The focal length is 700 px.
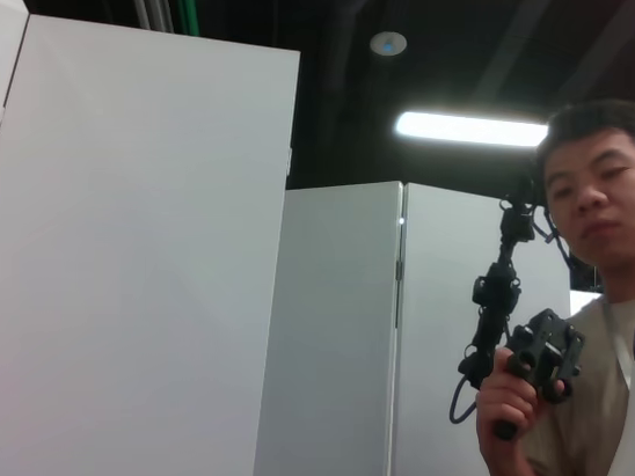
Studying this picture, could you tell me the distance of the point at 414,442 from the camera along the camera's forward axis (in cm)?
134.8

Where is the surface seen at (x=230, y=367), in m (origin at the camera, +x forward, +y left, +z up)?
(0.882, 0.110, -0.163)

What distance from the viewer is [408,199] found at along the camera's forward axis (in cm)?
151.9

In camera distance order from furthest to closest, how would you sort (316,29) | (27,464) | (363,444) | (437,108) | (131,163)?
(437,108), (316,29), (363,444), (131,163), (27,464)

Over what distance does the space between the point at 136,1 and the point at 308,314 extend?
5.786ft

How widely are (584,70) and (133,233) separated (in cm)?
342.4

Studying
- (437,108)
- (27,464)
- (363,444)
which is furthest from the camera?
(437,108)

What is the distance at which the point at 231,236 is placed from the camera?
36.86 inches

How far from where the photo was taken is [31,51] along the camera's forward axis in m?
0.98

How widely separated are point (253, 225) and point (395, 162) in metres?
4.26

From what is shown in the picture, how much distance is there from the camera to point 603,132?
972 mm

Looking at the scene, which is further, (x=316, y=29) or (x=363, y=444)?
(x=316, y=29)

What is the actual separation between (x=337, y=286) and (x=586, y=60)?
9.123ft

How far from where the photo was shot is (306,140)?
484.8cm

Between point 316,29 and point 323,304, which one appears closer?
point 323,304

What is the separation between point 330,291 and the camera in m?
1.49

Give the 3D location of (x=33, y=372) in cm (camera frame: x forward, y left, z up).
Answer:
(83.9, 33.7, -16.0)

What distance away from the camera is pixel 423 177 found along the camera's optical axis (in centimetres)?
525.6

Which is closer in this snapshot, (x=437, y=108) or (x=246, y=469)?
(x=246, y=469)

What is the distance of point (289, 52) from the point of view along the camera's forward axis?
1.04 m

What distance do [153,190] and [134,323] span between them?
18.1 cm

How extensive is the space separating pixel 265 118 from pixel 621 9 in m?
2.85

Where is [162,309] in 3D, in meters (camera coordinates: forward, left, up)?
(0.889, 0.195, -0.091)
